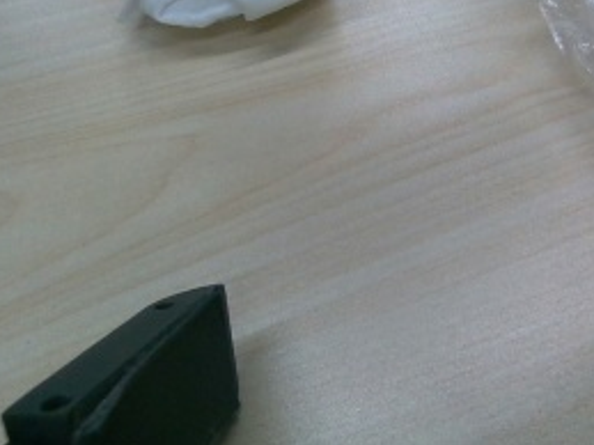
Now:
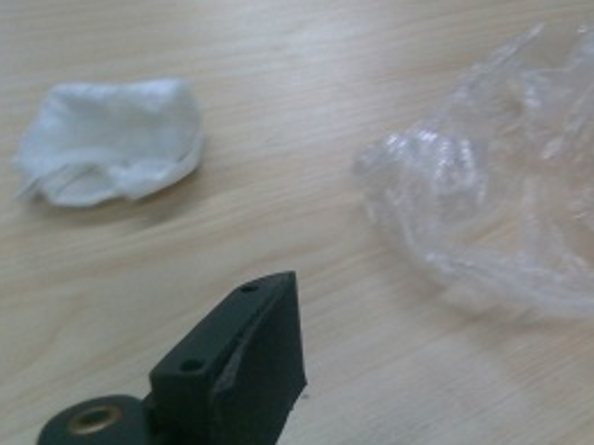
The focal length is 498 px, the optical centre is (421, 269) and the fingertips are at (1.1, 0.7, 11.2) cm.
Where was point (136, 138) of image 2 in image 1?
out of view
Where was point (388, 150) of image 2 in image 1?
out of view
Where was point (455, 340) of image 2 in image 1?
out of view
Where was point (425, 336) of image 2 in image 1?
out of view
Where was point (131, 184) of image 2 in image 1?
out of view
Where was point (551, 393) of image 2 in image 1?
out of view
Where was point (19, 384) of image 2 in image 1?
[129, 233]
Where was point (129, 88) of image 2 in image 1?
out of view
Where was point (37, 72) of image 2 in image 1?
out of view
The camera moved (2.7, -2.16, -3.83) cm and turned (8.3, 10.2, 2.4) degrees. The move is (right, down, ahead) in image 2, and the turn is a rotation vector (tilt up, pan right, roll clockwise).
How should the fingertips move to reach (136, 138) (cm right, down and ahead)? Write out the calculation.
Same point in image 1: out of view, so can't triangulate
Depth: about 16.3 cm
Right of the camera = (x - centre x) * depth / focal length = (136 - 421) * 16.3 / 498 = -9.3 cm
Down from the camera = (y - centre y) * depth / focal length = (138 - 269) * 16.3 / 498 = -4.3 cm
From the fingertips = (right, down, depth) - fingertips = (-9.3, -4.3, 16.3) - (1.1, 0.7, 11.2) = (-10.4, -5.0, 5.1) cm
Is that point where the fingertips would close? no
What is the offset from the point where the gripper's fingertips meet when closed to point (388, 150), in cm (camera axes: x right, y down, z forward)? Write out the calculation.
Same point in image 1: out of view, so can't triangulate
Depth: about 21.0 cm
Right of the camera = (x - centre x) * depth / focal length = (388 - 421) * 21.0 / 498 = -1.4 cm
Down from the camera = (y - centre y) * depth / focal length = (150 - 269) * 21.0 / 498 = -5.0 cm
From the fingertips = (right, down, depth) - fingertips = (-1.4, -5.0, 21.0) - (1.1, 0.7, 11.2) = (-2.5, -5.7, 9.8) cm
Is that point where the fingertips would close? no
